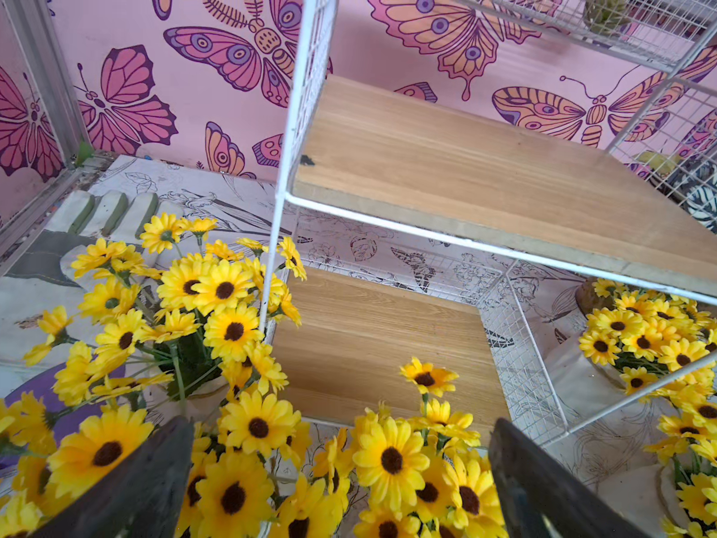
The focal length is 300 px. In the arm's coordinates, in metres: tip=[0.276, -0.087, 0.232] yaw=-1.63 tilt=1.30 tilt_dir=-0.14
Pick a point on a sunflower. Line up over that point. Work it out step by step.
Sunflower: at (109, 436)
Where the gripper would land: (303, 494)
Gap right in the image ≈ -0.093 m
Gap up in the image ≈ 0.018 m
Image right, in the arm's axes = (cos(yaw), sin(yaw)) = (cos(-1.63), sin(-1.63)) = (-0.059, -0.998)
Image up, in the arm's axes = (-sin(yaw), cos(yaw)) = (0.998, -0.059)
Move = gap right × image right + gap up × image up = -0.093 × (-0.059, -0.998) + 0.018 × (0.998, -0.059) = (0.023, 0.092) m
New position = tip + move = (0.276, -0.087) + (0.023, 0.092) = (0.299, 0.005) m
Distance to move = √(0.023² + 0.092²) = 0.095 m
Lined up before moving (within 0.02 m)? 0.095 ≥ 0.02, so no
